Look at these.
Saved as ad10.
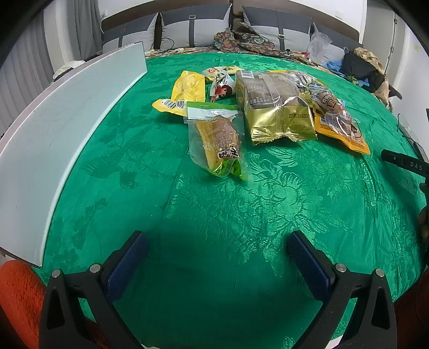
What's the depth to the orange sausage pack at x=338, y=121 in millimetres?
153
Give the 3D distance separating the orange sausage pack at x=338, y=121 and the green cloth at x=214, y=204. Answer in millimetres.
181
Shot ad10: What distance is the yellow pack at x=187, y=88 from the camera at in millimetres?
217
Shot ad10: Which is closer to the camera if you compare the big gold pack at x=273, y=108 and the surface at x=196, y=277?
surface at x=196, y=277
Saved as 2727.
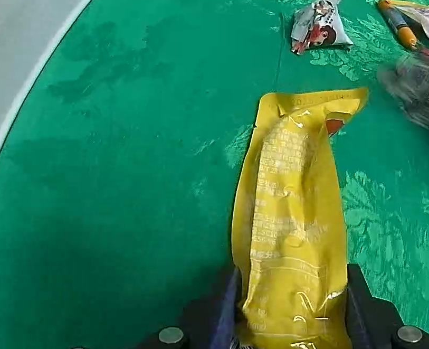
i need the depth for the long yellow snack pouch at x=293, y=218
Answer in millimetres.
125
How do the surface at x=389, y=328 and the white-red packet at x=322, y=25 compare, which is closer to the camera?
surface at x=389, y=328
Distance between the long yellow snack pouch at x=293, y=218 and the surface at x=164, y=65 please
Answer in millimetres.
132
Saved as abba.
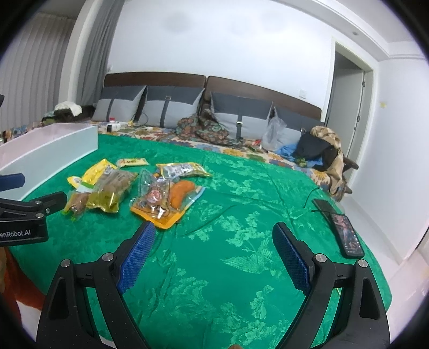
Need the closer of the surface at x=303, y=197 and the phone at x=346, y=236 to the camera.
phone at x=346, y=236
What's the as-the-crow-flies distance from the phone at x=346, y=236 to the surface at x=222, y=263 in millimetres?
324
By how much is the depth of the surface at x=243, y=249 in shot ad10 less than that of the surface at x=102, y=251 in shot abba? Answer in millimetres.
85
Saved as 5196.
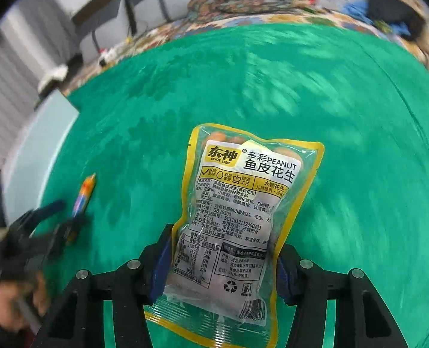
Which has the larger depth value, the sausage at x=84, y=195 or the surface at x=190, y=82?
surface at x=190, y=82
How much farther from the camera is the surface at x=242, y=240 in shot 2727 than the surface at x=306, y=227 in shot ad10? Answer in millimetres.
23
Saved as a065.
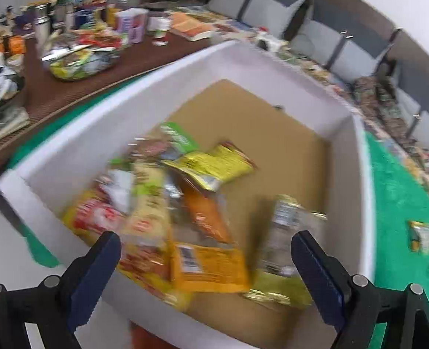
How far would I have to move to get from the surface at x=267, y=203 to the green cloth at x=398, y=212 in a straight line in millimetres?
406
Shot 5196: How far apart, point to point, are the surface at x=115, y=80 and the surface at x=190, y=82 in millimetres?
271
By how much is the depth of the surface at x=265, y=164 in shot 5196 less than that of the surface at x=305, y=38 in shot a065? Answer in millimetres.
1021
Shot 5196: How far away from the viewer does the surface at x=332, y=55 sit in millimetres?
209
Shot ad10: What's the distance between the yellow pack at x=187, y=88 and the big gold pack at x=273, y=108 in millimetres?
142
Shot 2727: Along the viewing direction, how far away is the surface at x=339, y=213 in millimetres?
122
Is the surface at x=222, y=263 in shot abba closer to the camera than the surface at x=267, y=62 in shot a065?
yes
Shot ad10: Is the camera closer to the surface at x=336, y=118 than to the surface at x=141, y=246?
no
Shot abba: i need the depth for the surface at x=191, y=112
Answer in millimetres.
1420
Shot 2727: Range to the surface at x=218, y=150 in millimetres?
170
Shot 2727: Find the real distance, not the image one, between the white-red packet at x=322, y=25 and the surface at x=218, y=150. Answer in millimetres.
131
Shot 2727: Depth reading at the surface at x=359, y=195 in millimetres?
165
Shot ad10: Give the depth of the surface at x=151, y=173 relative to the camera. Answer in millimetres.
148
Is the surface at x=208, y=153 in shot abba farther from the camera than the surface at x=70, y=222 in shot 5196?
yes
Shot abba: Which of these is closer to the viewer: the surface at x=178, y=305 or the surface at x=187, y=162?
surface at x=178, y=305
